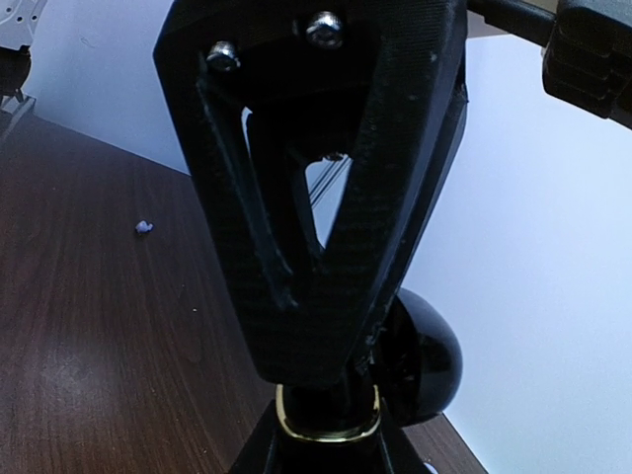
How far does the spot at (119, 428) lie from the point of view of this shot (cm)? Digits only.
19.3
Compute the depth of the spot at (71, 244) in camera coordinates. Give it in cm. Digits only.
29.7
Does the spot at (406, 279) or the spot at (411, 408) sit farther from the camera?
spot at (406, 279)
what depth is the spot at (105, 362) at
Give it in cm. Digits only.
22.9
